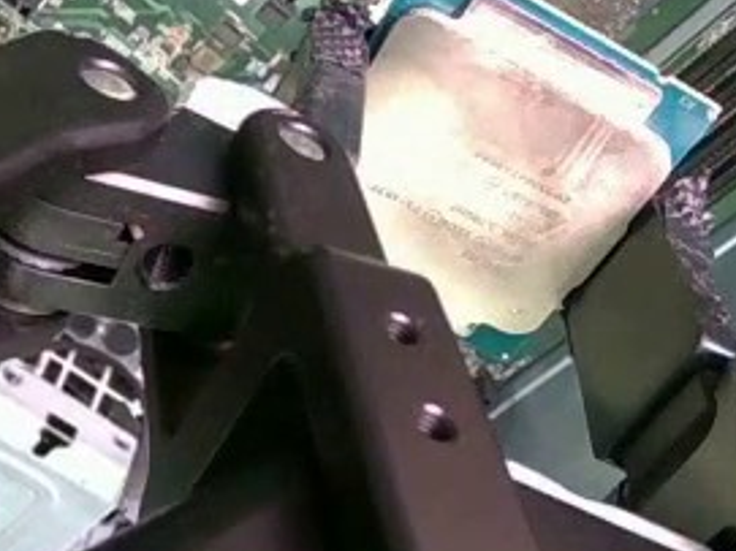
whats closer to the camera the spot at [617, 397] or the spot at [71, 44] The spot at [71, 44] is nearer.
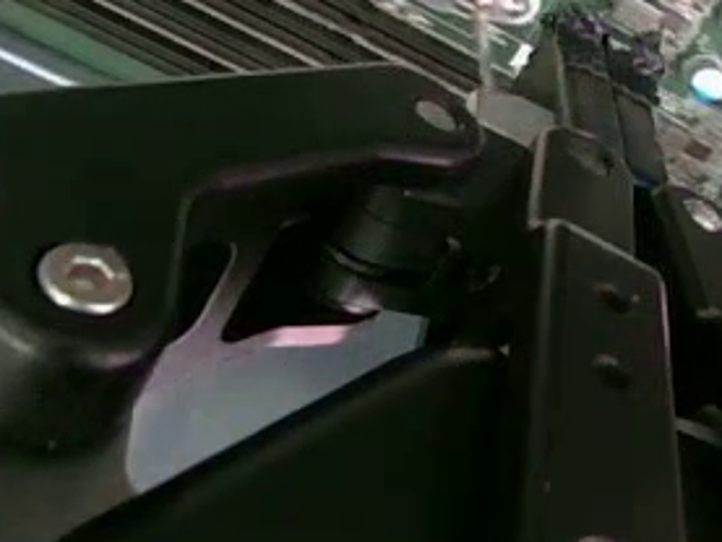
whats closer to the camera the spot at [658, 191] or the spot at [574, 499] The spot at [574, 499] is nearer.
